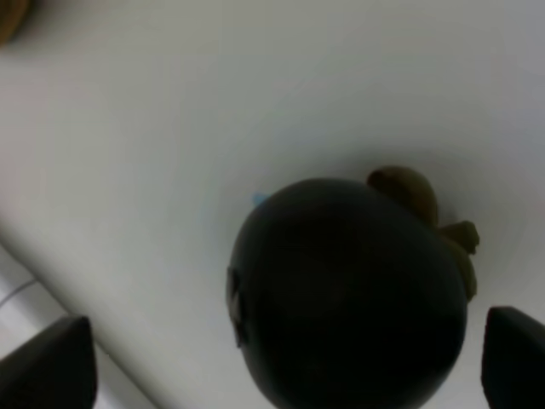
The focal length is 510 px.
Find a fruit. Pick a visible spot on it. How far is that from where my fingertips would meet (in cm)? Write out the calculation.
Where the fingertips would meet: pixel (292, 340), depth ~ 12.0 cm
Fruit: pixel (349, 316), depth ~ 11.1 cm
Ahead = object depth - fingertip depth = 11.1 - 12.0 = -0.9 cm
Right of the fingertips ~ 1.2 cm
Down from the fingertips ~ -0.7 cm
Total distance = sqrt(ahead**2 + right**2 + down**2) = sqrt((-0.9)**2 + 1.2**2 + (-0.7)**2) = 1.7 cm
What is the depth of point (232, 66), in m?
0.161
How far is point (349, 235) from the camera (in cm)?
11.5
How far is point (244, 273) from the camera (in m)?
0.121
